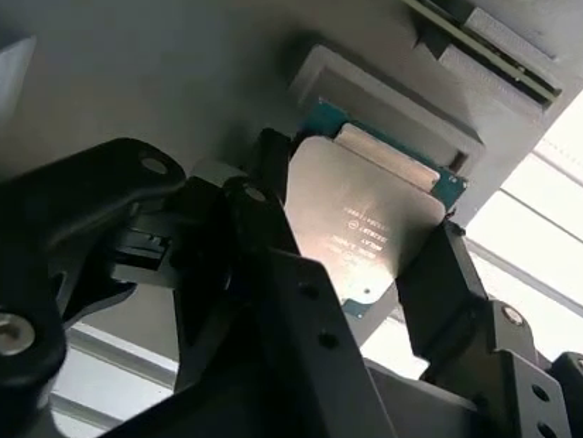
sensor-to-pixel (325, 62) distance: 5.8 in
the cpu at (362, 218) camera range: 5.5 in
pixel (307, 341) camera range: 3.0 in
proximity winner pixel (395, 250) vs pixel (541, 365): Pixel (541, 365)
pixel (133, 10) or pixel (164, 168) farther away: Pixel (133, 10)
